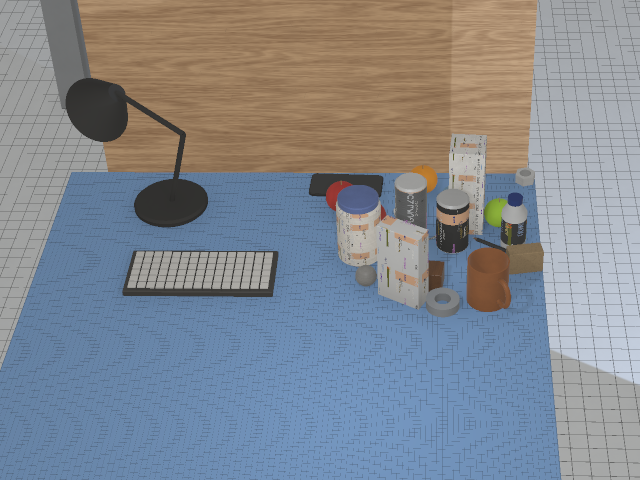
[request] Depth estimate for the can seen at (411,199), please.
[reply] It's about 2.74 metres away.
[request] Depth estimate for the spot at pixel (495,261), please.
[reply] It's about 2.63 metres away.
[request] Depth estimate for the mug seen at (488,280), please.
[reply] It's about 2.56 metres away.
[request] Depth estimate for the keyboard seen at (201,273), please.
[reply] It's about 2.72 metres away.
